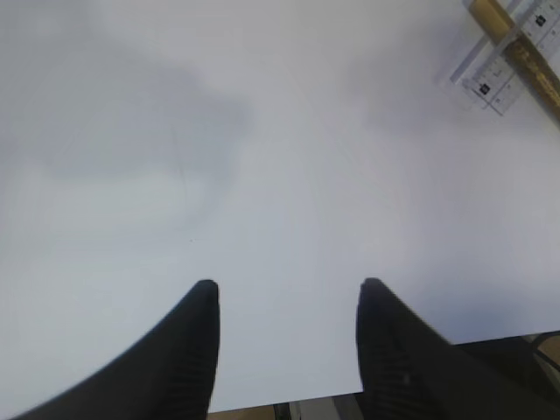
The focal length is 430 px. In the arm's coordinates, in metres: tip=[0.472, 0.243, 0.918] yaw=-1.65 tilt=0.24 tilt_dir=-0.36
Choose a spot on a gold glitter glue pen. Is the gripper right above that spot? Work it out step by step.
Gold glitter glue pen: at (521, 54)
Going straight down, the gripper lands at: (269, 216)
Error right in the image ≈ 0.140 m
Error up in the image ≈ 0.094 m
Image right, in the arm's axes = (cos(yaw), sin(yaw)) = (cos(-1.65), sin(-1.65)) = (-0.079, -0.997)
Image up, in the arm's axes = (-sin(yaw), cos(yaw)) = (0.997, -0.079)
Move = error right × image right + error up × image up = 0.140 × (-0.079, -0.997) + 0.094 × (0.997, -0.079) = (0.083, -0.147) m
Target = tip + move = (0.472, 0.243) + (0.083, -0.147) = (0.555, 0.096) m
Length of the move = √(0.083² + (-0.147)²) = 0.169 m
Lined up (within 0.02 m)? 0.169 ≥ 0.02, so no
